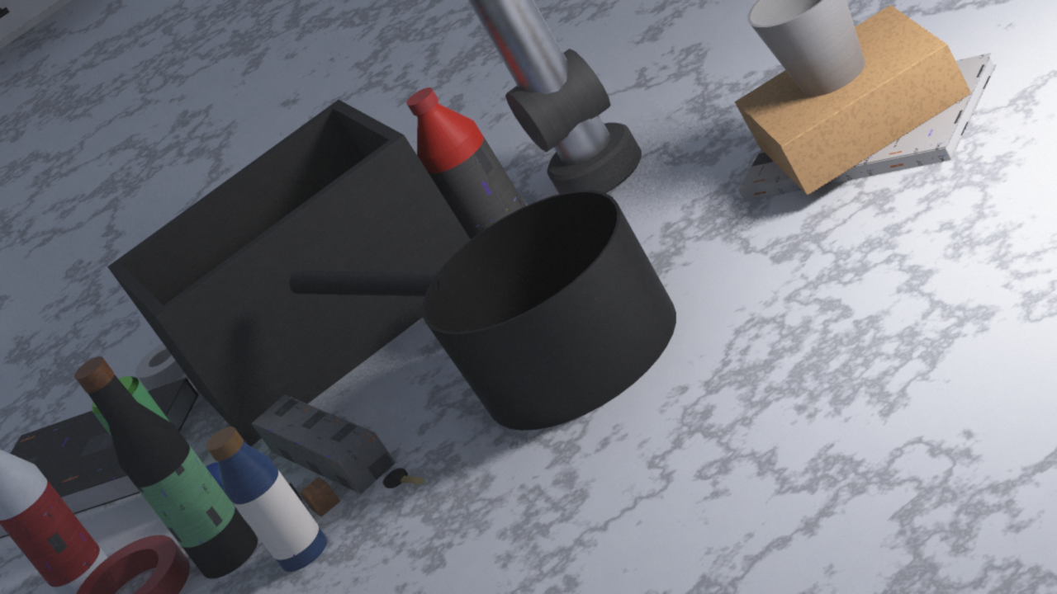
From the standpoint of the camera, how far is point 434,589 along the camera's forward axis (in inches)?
73.45

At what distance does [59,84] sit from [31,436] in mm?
1276

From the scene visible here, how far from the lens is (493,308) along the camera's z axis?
2.109 metres

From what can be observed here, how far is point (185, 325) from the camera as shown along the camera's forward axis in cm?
218.7

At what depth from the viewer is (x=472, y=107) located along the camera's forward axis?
2.670 metres

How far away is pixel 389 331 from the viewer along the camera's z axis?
89.57 inches

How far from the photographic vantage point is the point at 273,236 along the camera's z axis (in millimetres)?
2200

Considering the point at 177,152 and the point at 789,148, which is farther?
the point at 177,152

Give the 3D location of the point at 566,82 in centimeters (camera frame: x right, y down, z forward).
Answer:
(3.8, -21.5, 226.7)

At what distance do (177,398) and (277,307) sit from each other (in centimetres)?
21.9

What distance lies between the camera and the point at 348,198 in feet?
7.288

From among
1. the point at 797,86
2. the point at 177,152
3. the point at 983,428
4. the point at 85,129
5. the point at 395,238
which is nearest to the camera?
the point at 983,428

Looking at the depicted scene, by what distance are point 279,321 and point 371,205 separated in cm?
14.5

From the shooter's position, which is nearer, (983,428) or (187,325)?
(983,428)

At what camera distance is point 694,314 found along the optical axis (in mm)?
2014

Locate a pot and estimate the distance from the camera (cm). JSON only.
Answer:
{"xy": [553, 338], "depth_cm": 193.1}

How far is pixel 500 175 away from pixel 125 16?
163.0cm

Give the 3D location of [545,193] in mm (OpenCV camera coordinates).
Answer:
(18, -109, 2376)
